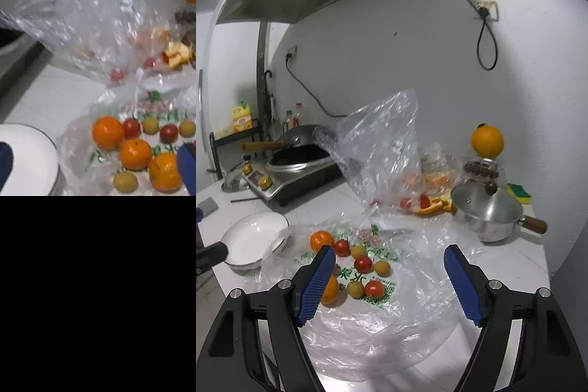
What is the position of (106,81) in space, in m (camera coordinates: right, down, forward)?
(0.018, -0.032, 0.452)

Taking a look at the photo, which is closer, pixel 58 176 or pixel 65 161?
pixel 65 161

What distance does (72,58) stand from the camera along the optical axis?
1.580ft

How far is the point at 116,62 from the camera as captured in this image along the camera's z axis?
0.436 meters

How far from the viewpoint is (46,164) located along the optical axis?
0.281 meters

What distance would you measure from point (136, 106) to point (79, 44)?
0.641 feet

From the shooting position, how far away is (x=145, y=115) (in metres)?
0.355

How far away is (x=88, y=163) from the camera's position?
28.8 centimetres

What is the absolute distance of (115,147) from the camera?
306mm

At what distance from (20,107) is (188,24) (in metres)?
0.481

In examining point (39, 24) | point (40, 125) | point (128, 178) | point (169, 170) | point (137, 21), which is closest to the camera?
point (169, 170)

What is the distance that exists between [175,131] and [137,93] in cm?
9.0

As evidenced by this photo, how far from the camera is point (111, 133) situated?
0.295 m

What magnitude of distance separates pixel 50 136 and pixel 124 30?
24.5cm

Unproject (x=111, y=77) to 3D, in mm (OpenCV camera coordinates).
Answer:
(25, -40, 445)

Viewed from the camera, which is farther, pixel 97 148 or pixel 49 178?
pixel 97 148

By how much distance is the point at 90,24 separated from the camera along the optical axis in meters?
0.417

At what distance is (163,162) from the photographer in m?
0.237

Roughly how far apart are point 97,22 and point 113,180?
29.0cm

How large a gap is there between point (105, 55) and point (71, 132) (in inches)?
8.35

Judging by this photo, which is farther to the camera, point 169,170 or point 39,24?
point 39,24

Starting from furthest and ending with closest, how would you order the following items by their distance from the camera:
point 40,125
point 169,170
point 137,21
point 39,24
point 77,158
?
point 39,24 > point 137,21 > point 40,125 > point 77,158 > point 169,170

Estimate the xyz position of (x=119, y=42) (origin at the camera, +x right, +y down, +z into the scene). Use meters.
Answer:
(0.042, -0.106, 0.421)
